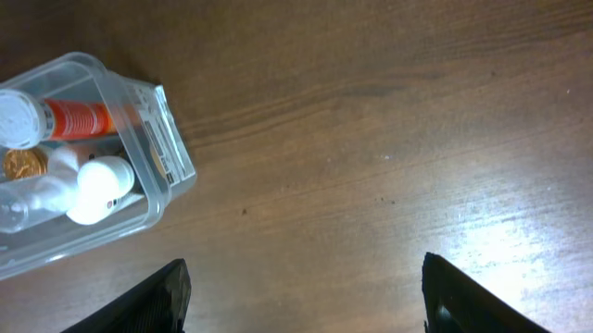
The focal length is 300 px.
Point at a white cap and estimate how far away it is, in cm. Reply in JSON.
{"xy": [23, 119], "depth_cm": 17.2}
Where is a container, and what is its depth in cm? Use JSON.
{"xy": [72, 79], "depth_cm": 21.9}
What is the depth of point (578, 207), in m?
0.281
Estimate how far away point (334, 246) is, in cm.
31.5
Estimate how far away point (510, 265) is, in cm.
29.8
